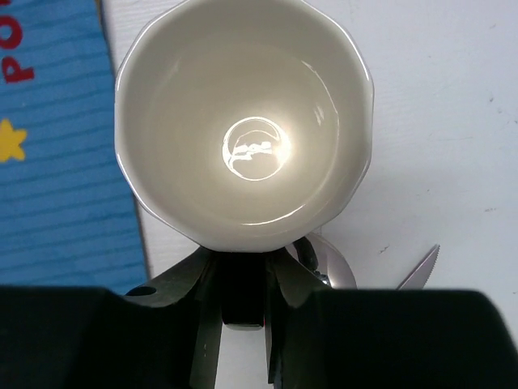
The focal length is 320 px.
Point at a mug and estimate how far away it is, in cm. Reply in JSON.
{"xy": [245, 96], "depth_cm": 11.6}
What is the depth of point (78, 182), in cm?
21.1
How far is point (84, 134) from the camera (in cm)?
20.9
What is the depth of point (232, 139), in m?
0.119
